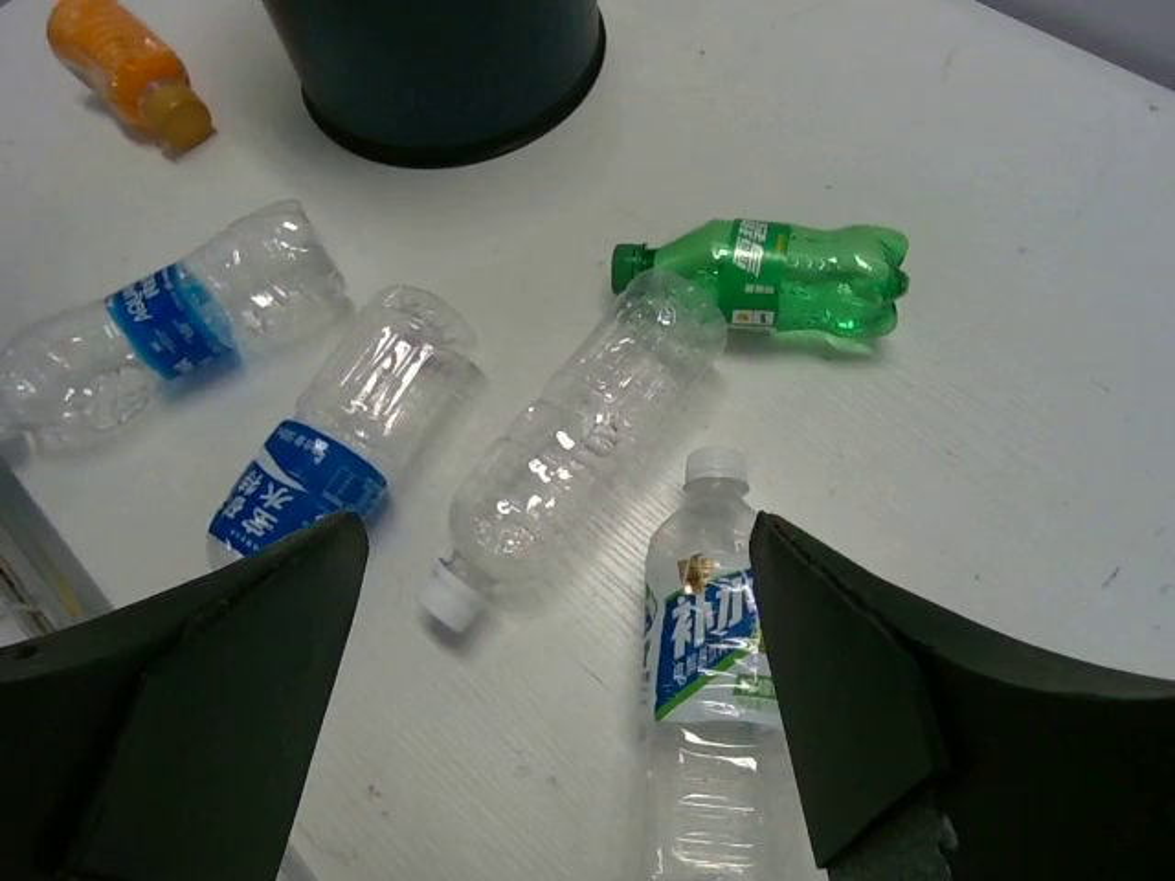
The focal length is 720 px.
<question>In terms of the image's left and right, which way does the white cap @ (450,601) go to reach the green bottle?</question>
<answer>right</answer>
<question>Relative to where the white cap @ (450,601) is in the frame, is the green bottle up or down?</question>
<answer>up</answer>
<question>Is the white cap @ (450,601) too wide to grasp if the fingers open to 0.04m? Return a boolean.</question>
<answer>False</answer>
